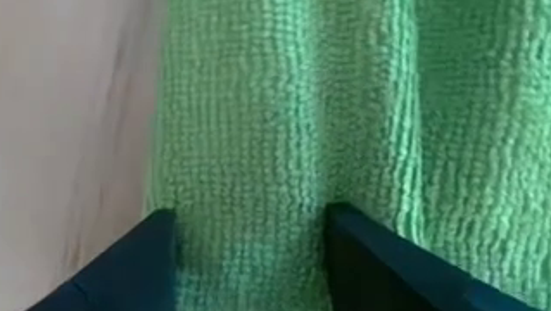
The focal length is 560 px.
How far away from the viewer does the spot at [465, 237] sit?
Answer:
4.1 inches.
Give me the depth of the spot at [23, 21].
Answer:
4.4 inches.
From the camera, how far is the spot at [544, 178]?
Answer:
4.2 inches.
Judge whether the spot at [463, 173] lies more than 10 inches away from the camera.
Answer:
No.
